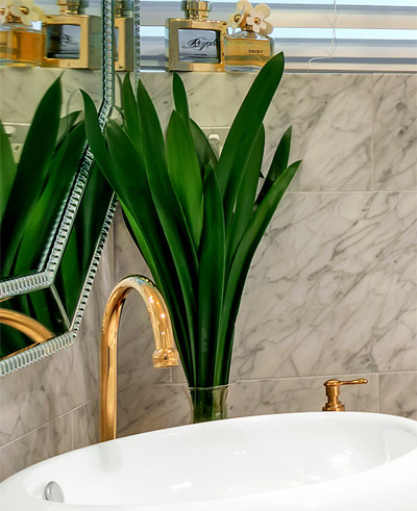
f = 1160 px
[request] I'd like to know the width of the gold metal fixture @ 111,343.
[reply] 0.3 ft
[request] how wide would u say the glass vase is
[reply] 0.2 ft
[request] Need to know how long the plant foliage @ 196,209 is before moving on.
[reply] 1.6 ft
